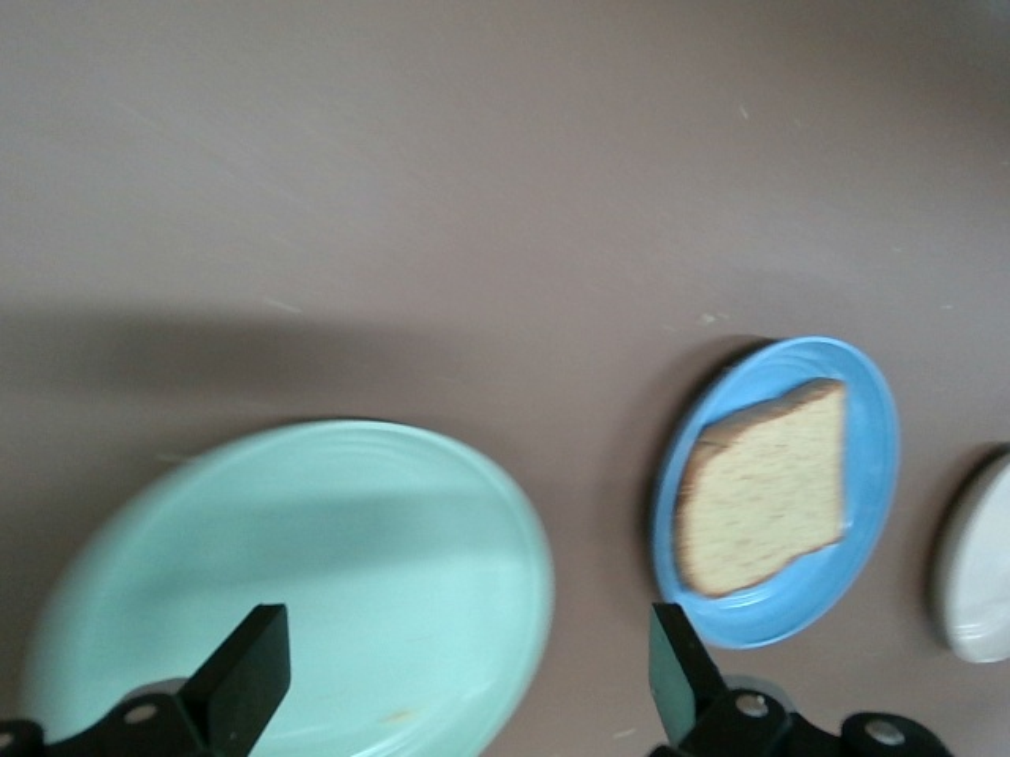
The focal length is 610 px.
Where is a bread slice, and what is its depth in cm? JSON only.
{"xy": [763, 495], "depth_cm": 35.5}
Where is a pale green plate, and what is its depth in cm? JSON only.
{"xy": [401, 548], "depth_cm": 26.8}
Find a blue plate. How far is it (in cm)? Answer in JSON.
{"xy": [777, 607], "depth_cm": 40.0}
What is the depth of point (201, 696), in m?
0.113
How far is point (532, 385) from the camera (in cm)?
29.4
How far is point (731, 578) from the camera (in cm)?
36.7
